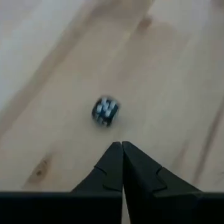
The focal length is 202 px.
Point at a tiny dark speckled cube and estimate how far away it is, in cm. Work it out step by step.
Location: (106, 111)
Edge pixels: (97, 123), (112, 98)
Size in the image = sqrt((112 - 97)**2 + (123 - 98)**2) = 29 px
Actual size ~ 1.9 cm
Depth = focal length * actual size / size in the image = 202 * 1.9 / 29 = 13.2 cm
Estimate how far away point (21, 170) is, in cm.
11.8
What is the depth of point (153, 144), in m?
0.126
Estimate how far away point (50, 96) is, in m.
0.140
